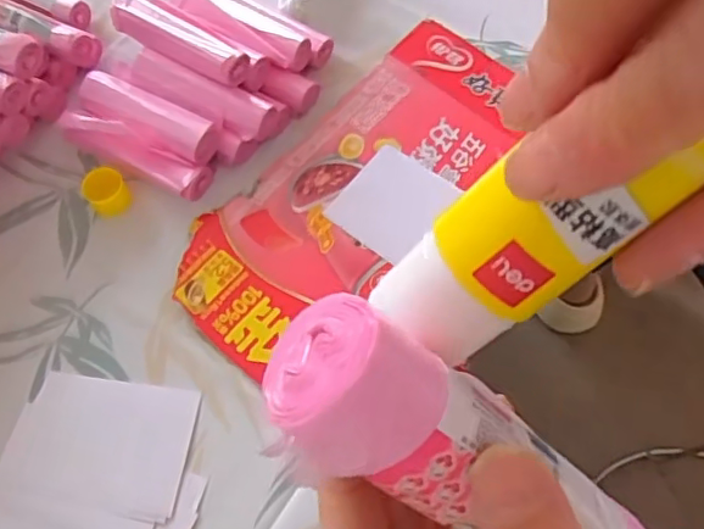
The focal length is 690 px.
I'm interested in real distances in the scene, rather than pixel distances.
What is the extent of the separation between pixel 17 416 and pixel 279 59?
320 mm

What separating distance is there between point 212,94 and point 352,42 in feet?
0.475

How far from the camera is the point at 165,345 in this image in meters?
0.474

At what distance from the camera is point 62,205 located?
51.3 centimetres

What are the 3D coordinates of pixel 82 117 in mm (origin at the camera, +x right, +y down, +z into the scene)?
(-205, -112, 509)

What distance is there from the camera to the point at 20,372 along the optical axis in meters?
0.466

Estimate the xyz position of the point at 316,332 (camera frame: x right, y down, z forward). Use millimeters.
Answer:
(-7, 13, 137)

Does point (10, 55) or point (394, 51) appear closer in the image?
point (10, 55)

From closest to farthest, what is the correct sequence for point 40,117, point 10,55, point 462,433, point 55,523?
1. point 462,433
2. point 55,523
3. point 10,55
4. point 40,117

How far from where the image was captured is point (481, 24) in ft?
1.928

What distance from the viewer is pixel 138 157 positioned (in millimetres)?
504

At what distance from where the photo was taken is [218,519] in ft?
1.410

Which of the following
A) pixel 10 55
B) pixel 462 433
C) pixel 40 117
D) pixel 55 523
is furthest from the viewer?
pixel 40 117

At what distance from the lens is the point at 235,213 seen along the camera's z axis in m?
0.510

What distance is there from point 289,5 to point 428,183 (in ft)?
0.650

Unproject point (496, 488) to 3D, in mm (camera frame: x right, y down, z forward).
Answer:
(29, 45, 142)

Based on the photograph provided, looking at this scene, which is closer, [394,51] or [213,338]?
[213,338]

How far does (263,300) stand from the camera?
1.586ft

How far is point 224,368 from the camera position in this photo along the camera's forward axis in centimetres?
46.7

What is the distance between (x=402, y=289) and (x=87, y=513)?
0.349 meters

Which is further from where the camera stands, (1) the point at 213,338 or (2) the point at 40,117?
(2) the point at 40,117

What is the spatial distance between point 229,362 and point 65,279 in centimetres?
13.8

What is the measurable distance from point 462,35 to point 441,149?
113 millimetres
